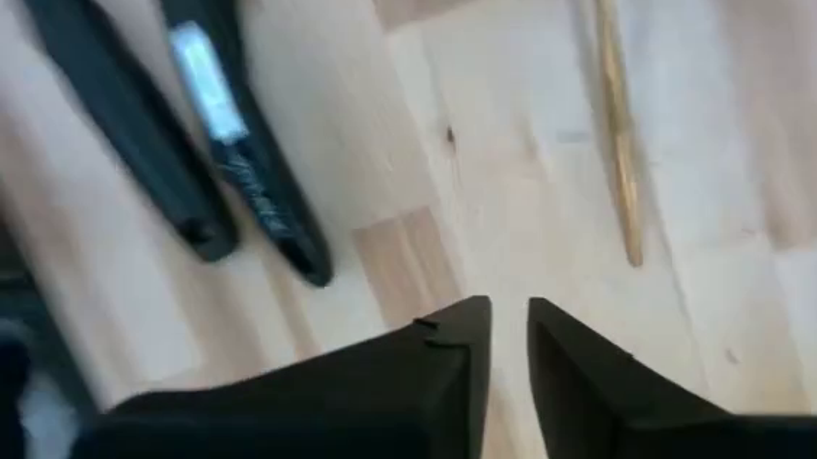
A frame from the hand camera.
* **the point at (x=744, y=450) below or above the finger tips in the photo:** below
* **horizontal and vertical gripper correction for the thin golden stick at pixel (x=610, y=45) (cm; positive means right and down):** [4.9, -6.2]
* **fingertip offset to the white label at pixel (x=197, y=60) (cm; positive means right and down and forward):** [-10.4, -5.6, 7.8]
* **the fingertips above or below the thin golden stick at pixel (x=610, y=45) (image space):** below
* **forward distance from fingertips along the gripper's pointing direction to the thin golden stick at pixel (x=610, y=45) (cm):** 11.1
